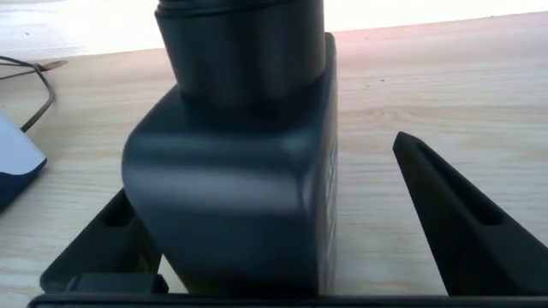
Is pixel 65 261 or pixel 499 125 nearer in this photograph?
pixel 65 261

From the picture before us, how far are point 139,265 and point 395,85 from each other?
259 millimetres

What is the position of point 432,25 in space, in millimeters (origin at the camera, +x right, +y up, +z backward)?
(210, 167, -369)

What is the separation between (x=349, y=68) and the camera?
12.01 inches

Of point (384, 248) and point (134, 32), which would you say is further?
point (134, 32)

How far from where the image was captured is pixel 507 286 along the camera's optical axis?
0.06 meters

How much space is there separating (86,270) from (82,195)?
0.554ft

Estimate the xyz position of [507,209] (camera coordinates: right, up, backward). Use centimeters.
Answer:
(12.4, -3.1, -14.8)

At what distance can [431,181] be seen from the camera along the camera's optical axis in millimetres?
94

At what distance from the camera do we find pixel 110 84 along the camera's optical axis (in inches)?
14.62

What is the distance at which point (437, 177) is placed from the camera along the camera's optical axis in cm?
9.4

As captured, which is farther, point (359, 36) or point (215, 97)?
point (359, 36)

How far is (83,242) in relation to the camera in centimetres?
7.0

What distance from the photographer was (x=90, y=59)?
0.47 m

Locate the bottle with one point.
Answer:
(240,188)

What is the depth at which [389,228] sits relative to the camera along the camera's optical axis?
5.86 inches

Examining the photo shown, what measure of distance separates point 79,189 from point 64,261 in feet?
0.56

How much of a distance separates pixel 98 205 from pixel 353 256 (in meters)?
0.17
